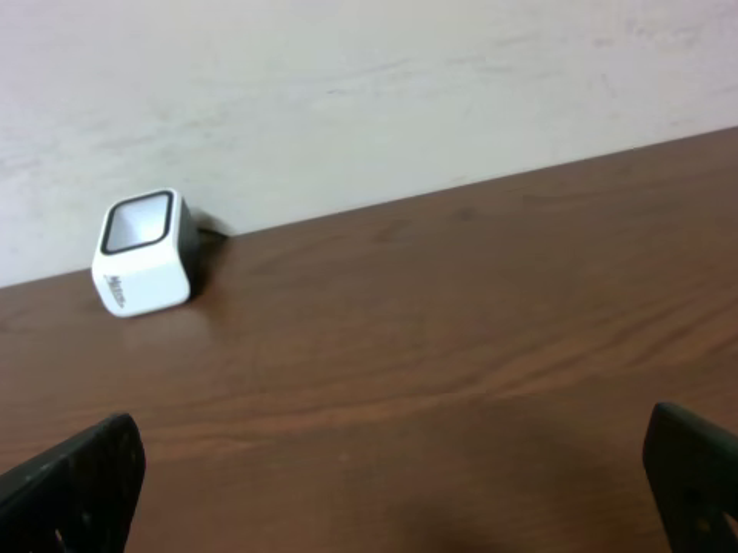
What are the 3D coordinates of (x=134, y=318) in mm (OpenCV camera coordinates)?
(-235, 42, 505)

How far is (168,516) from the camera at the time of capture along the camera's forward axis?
0.955 feet

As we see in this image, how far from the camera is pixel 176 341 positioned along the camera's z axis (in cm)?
45.2

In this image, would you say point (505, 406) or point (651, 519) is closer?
point (651, 519)

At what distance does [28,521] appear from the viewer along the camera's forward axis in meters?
0.067

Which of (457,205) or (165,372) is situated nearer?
(165,372)

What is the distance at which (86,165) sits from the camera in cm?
57.9

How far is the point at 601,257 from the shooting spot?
0.414 metres

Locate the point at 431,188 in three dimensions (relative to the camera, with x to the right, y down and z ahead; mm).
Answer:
(76, -107, 602)

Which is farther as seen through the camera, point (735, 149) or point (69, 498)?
point (735, 149)

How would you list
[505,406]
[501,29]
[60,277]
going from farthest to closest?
[60,277] → [501,29] → [505,406]

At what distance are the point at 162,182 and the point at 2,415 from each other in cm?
29.1

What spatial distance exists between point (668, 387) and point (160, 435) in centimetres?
33.1

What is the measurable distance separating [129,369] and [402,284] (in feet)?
0.805

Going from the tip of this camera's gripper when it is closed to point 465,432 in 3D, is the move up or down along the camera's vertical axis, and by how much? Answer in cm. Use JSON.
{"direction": "down", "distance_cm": 5.8}

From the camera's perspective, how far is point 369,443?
0.997 feet

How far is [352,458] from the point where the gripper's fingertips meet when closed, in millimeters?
215

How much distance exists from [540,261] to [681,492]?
1.189 feet

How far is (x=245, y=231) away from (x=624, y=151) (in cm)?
47.1

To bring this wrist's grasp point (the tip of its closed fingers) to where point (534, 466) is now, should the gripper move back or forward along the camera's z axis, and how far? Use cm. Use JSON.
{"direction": "forward", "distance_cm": 17.0}

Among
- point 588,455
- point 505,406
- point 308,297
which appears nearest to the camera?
point 588,455

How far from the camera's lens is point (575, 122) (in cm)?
56.6

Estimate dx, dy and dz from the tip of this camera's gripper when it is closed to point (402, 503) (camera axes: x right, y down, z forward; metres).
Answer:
(0.015, 0.086, 0.170)

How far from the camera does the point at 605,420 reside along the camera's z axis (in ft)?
0.913

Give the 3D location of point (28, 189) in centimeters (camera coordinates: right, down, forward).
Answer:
(-40.0, -10.2, 59.2)

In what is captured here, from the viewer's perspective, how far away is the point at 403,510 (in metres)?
0.261

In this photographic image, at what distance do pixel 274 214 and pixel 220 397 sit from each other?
0.293 m
